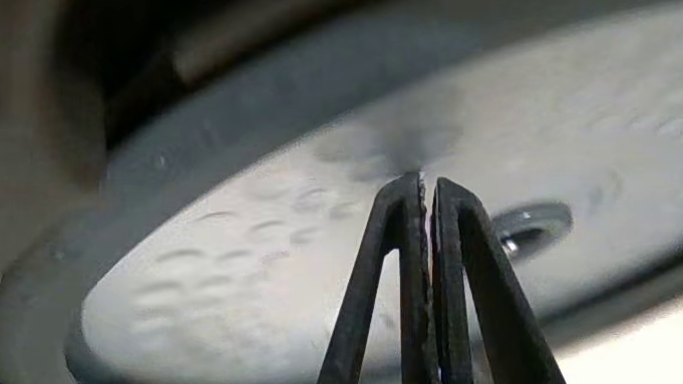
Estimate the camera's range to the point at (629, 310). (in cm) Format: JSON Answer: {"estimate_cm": 28.3}
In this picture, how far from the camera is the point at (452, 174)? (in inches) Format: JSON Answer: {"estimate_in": 6.0}
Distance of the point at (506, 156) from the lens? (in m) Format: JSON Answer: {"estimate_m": 0.151}
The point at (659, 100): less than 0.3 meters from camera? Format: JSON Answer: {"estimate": true}
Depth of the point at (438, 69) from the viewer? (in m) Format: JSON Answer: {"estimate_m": 0.106}
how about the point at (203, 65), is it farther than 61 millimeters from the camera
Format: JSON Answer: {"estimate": true}
